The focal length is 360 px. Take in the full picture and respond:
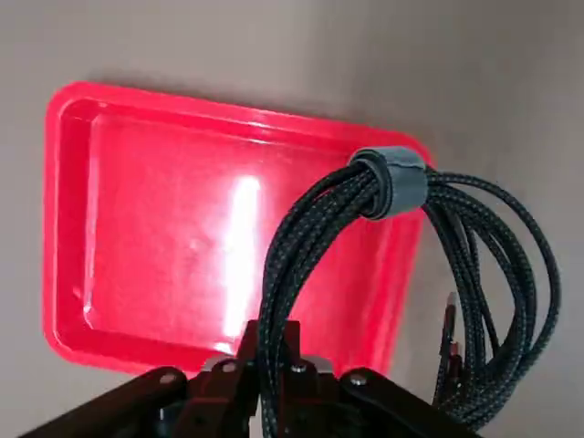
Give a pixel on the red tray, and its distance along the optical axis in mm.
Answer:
[145,220], 339 mm

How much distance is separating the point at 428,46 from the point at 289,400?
12.10 inches

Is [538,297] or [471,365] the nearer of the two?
[471,365]

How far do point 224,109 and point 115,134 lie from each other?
0.117m

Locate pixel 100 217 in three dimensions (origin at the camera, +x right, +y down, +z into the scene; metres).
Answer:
(-0.187, -0.006, 0.341)

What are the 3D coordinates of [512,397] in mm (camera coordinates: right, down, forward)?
(224, 177, 358)

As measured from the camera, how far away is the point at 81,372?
14.80 inches

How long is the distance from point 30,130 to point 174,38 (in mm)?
161

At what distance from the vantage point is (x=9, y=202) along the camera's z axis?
341 mm

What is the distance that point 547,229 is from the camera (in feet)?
1.059

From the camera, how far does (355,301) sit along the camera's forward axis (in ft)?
1.137

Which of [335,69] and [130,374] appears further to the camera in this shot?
[130,374]

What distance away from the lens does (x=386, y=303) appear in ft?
1.081

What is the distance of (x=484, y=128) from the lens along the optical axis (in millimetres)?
307

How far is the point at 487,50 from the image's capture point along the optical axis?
0.295 meters

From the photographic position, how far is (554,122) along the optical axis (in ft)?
0.998

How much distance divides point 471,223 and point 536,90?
22.8 cm

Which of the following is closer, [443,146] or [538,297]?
[443,146]
